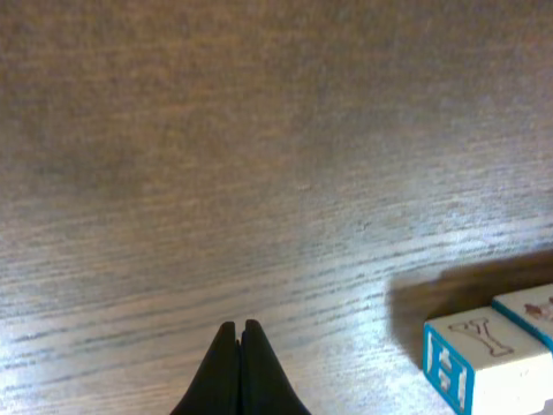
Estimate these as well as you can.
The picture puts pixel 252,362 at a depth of 7.2 cm.
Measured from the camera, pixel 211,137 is 12.0 cm away.
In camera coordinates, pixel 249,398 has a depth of 6.2 cm.
